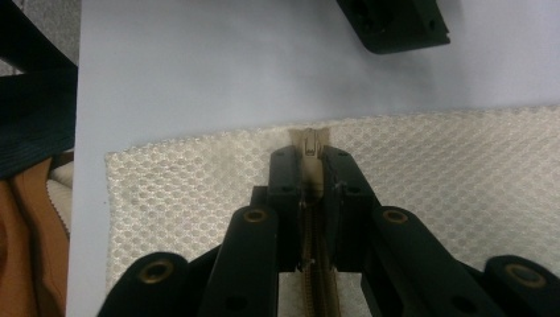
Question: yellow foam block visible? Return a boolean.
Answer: false

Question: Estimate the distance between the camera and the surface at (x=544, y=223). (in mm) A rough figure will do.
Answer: approx. 100 mm

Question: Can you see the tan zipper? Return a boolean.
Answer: true

